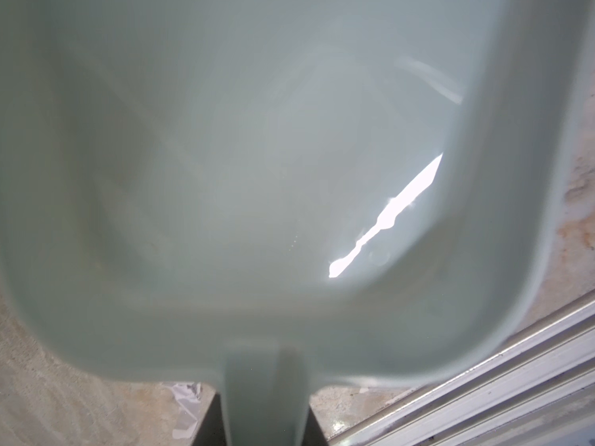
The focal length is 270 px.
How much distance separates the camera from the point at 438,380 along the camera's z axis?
0.671ft

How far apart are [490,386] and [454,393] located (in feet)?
0.08

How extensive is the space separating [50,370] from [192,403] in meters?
0.14

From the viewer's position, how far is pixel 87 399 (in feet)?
0.72

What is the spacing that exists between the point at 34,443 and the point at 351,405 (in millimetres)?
349

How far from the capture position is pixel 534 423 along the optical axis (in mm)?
219

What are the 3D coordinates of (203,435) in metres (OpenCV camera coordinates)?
(-0.026, 0.056, 0.068)

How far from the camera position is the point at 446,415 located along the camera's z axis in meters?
0.22

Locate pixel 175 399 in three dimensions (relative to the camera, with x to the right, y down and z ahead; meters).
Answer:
(-0.111, 0.150, 0.218)

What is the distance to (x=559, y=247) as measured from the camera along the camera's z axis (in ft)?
0.61

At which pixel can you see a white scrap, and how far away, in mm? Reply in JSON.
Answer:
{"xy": [186, 405], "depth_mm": 220}

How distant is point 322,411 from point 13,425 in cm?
33.6

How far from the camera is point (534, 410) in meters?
0.22

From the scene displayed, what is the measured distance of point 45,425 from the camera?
0.23 metres

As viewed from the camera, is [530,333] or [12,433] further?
[12,433]

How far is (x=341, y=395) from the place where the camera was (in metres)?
0.22

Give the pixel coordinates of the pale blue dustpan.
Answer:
[215,175]
